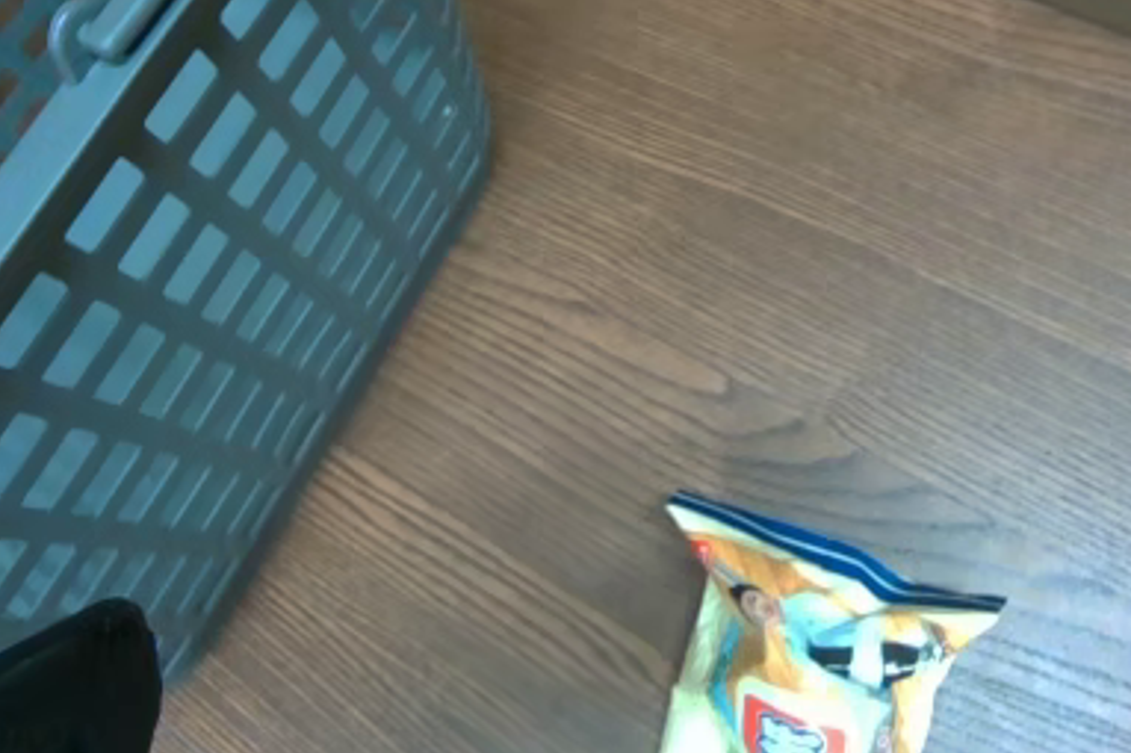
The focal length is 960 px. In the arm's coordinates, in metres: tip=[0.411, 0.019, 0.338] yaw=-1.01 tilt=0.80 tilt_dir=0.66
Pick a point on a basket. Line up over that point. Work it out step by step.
Basket: at (90, 104)
Where the gripper would land: (717, 657)
Error right in the image ≈ -0.135 m
Error up in the image ≈ 0.119 m
Image right, in the arm's axes = (cos(yaw), sin(yaw)) = (cos(-1.01), sin(-1.01)) = (0.532, -0.847)
Image up, in the arm's axes = (-sin(yaw), cos(yaw)) = (0.847, 0.532)
Move = error right × image right + error up × image up = -0.135 × (0.532, -0.847) + 0.119 × (0.847, 0.532) = (0.029, 0.178) m
Goal = tip + move = (0.411, 0.019) + (0.029, 0.178) = (0.440, 0.197) m
Distance to move = √(0.029² + 0.178²) = 0.180 m
Already lined up (within 0.02 m)? 0.180 ≥ 0.02, so no
